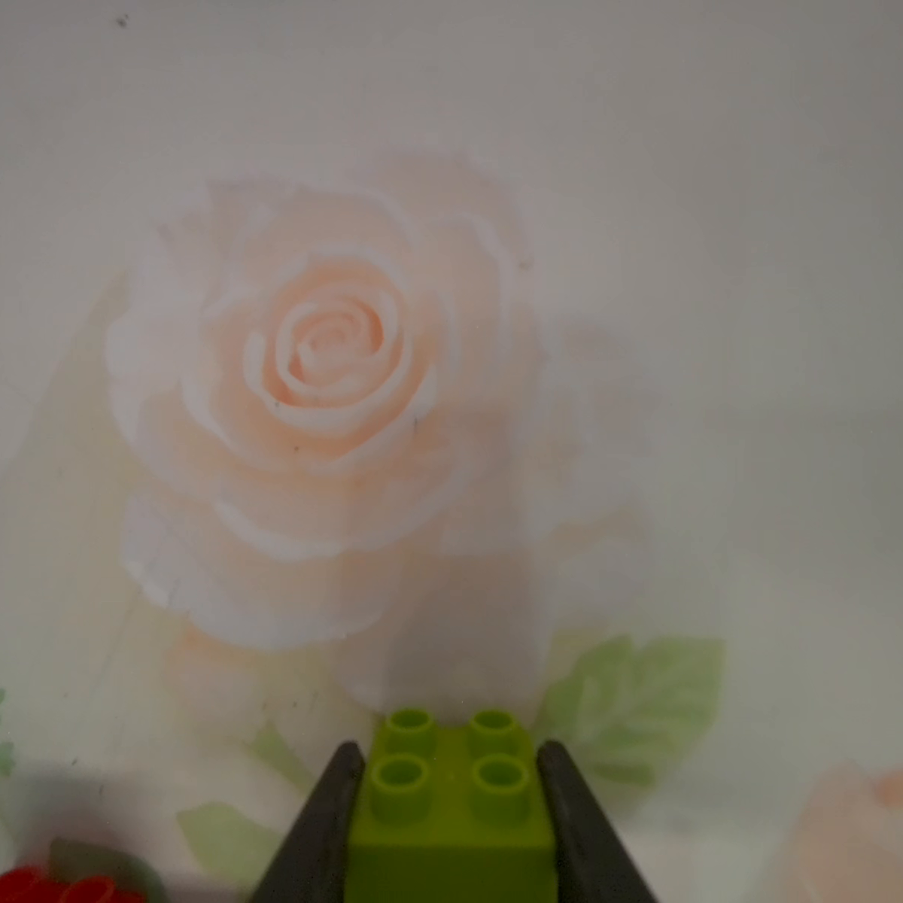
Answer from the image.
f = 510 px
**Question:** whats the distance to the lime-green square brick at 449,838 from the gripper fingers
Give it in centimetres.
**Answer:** 1.8 centimetres

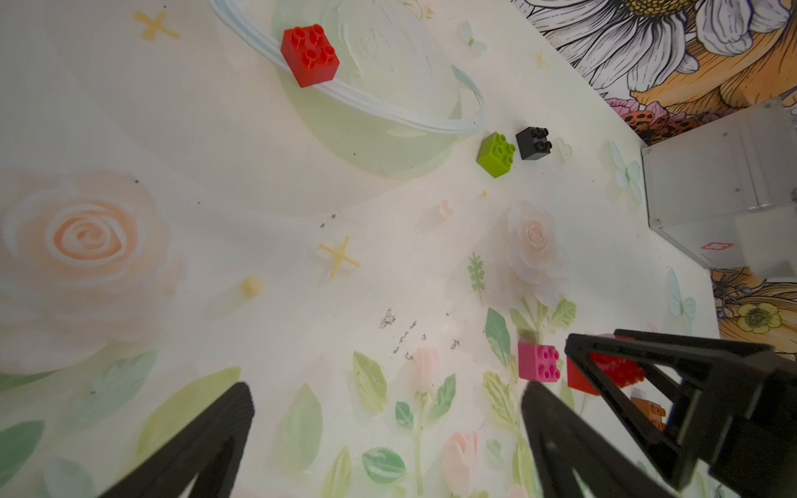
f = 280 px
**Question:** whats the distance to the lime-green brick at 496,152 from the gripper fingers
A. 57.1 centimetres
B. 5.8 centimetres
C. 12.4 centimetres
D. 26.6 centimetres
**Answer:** D.

